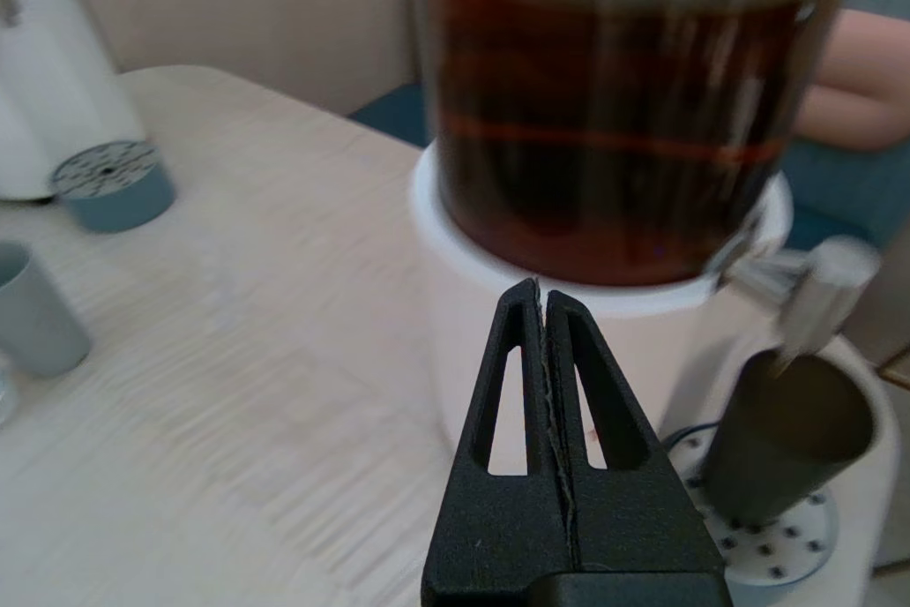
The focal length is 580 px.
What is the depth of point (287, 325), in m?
0.574
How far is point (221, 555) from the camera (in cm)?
42.3
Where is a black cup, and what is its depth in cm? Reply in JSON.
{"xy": [780, 449], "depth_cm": 30.3}
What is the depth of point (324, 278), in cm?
62.1
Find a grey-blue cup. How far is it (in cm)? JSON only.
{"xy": [8, 304], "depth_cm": 47.5}
